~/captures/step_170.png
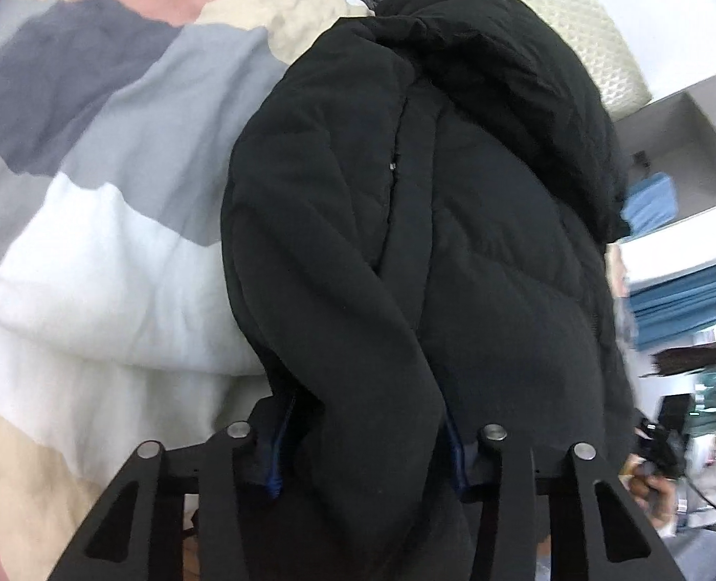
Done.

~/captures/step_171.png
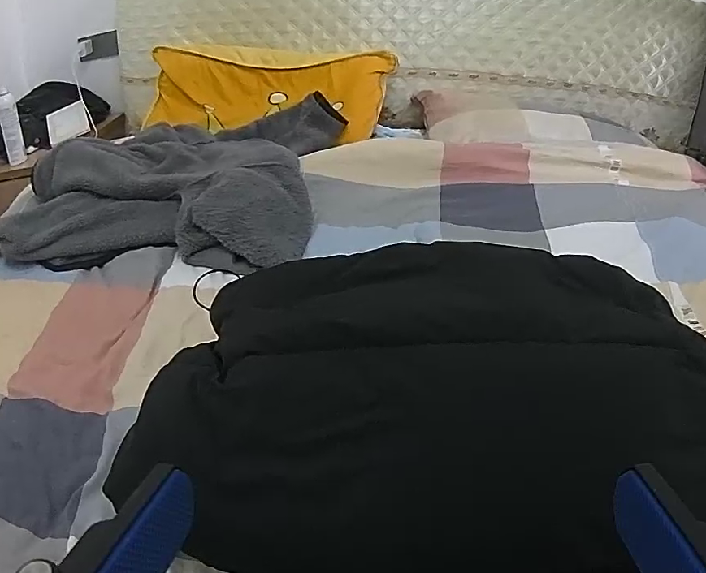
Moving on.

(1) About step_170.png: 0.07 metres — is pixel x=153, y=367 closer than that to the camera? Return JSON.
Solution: {"result": false}
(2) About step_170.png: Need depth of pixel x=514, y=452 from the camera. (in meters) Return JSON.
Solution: {"result_m": 0.063}
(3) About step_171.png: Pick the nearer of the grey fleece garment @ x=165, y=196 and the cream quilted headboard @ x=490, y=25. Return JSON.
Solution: {"result": "grey fleece garment"}
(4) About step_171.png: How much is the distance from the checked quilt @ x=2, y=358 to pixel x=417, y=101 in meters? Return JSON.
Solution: {"result_m": 1.133}
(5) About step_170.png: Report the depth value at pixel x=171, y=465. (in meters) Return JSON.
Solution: {"result_m": 0.061}
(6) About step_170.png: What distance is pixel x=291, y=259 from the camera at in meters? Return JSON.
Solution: {"result_m": 0.091}
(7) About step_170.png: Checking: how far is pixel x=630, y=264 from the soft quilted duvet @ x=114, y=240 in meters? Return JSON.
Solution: {"result_m": 2.025}
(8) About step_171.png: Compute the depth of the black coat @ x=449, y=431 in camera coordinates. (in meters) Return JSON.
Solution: {"result_m": 0.287}
